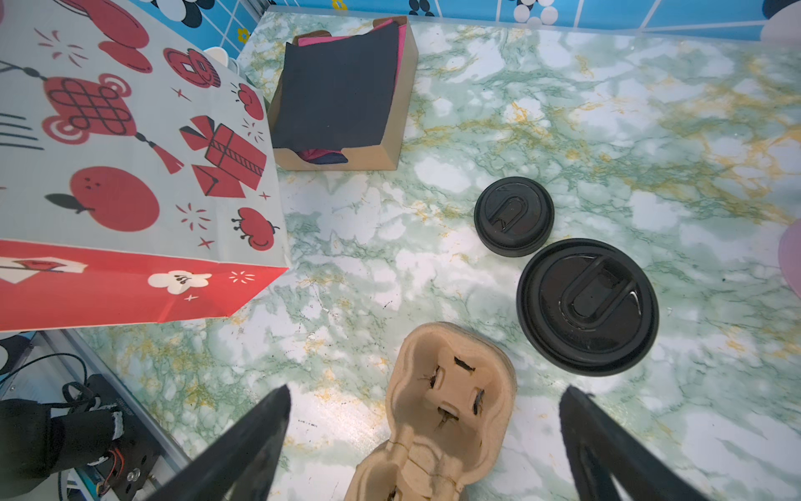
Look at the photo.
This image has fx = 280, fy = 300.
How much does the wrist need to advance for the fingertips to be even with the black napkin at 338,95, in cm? 39.0
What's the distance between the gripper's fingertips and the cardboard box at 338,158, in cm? 36.4
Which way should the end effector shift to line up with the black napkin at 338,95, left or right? left
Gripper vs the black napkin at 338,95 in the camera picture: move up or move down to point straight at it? up
